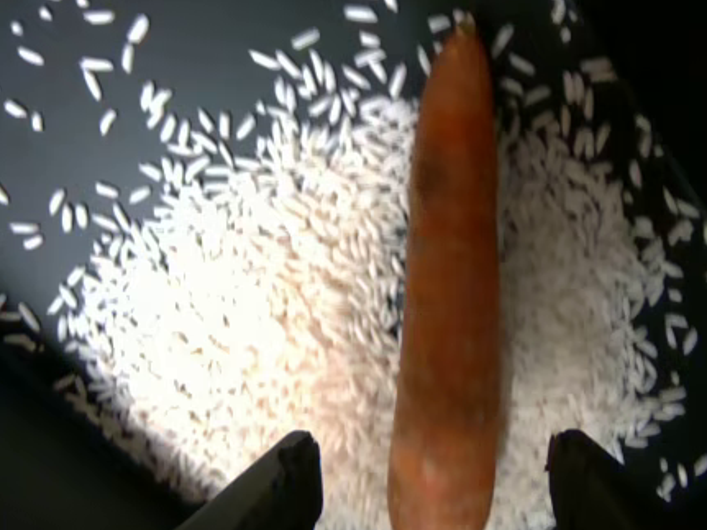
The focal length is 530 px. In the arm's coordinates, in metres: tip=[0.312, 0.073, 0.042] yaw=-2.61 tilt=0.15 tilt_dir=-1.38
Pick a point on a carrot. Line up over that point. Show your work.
Carrot: at (450, 378)
Spot straight below the gripper: (420, 386)
Gap right in the picture ≈ 0.007 m
Gap up in the picture ≈ 0.003 m
Picture right, in the arm's axes = (cos(yaw), sin(yaw)) = (cos(-2.61), sin(-2.61)) = (-0.862, -0.507)
Picture up, in the arm's axes = (-sin(yaw), cos(yaw)) = (0.507, -0.862)
Move = gap right · picture right + gap up · picture up = 0.007 · (-0.862, -0.507) + 0.003 · (0.507, -0.862) = (-0.005, -0.006) m
New position = tip + move = (0.312, 0.073) + (-0.005, -0.006) = (0.307, 0.067) m
Distance to move = √((-0.005)² + (-0.006)²) = 0.008 m
Lined up before moving (within 0.02 m)? 0.008 < 0.02, so yes
